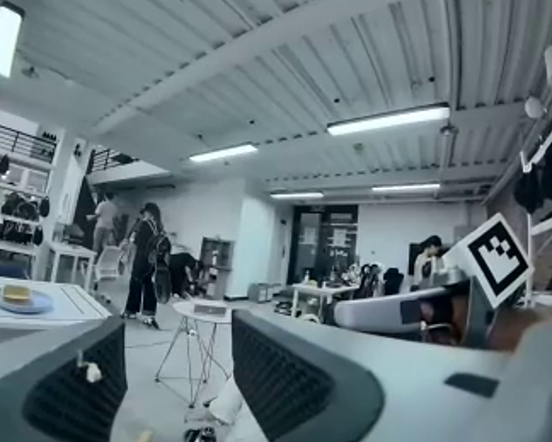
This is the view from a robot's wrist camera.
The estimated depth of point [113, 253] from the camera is 3078 millimeters.
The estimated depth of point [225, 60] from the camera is 1979 millimeters.
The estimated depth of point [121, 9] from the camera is 1370 millimeters.
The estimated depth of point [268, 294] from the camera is 5984 millimeters.
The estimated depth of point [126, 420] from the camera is 1184 millimeters.
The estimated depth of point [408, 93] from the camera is 2627 millimeters.
